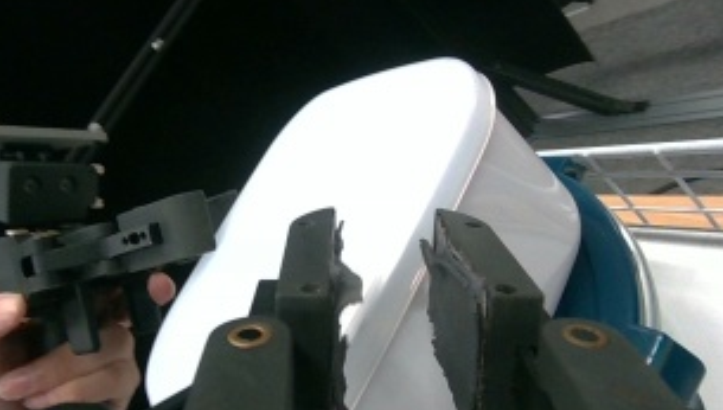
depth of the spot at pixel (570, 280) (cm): 15
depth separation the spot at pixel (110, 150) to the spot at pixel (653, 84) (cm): 32
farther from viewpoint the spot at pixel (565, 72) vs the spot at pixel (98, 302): spot at pixel (565, 72)
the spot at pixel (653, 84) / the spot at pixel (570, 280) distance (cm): 139
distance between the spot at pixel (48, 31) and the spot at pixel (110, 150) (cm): 24
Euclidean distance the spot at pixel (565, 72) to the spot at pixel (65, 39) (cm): 133
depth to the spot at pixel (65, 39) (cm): 96
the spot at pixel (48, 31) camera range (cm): 94
